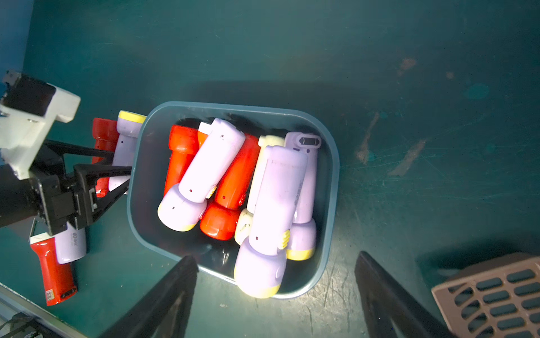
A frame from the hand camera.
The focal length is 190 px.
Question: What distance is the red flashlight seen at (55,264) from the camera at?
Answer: Somewhere near 32.7 centimetres.

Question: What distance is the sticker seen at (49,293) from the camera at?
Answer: Somewhere near 31.8 centimetres.

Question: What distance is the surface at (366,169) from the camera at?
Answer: Somewhere near 21.9 centimetres.

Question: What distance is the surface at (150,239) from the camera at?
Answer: Somewhere near 22.1 centimetres.

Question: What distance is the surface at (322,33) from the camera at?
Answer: Somewhere near 24.6 centimetres.

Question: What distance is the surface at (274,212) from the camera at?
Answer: Somewhere near 16.3 centimetres.

